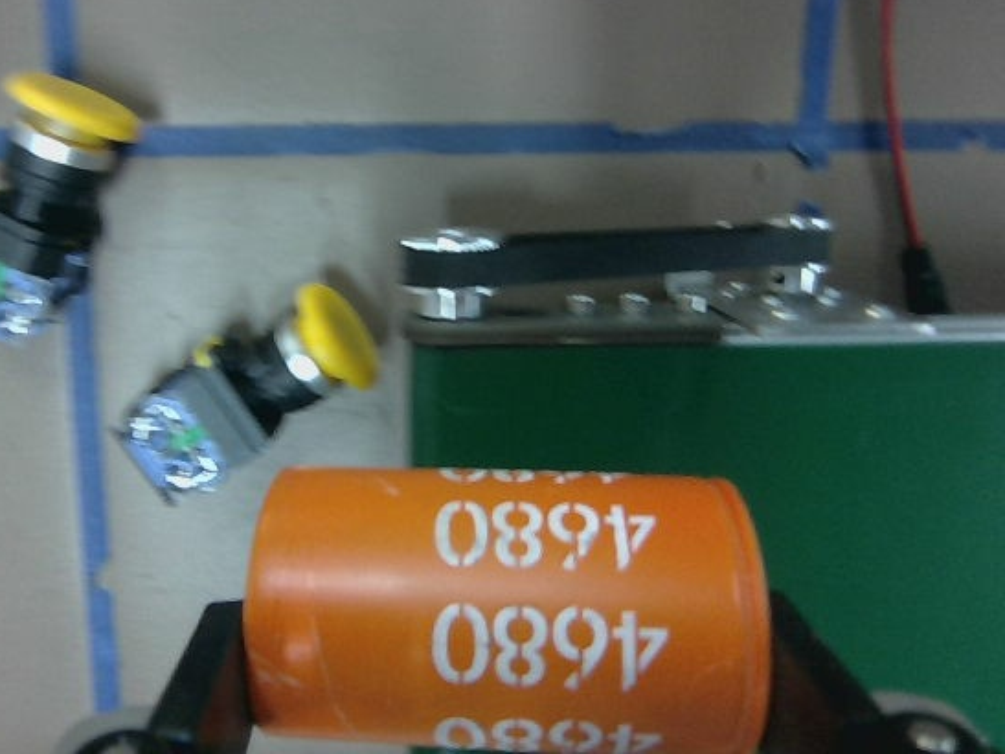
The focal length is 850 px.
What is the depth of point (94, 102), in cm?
25.4
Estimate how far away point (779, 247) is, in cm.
23.7
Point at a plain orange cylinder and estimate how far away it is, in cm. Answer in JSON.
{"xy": [451, 607], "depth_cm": 12.7}
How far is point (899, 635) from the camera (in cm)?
23.1
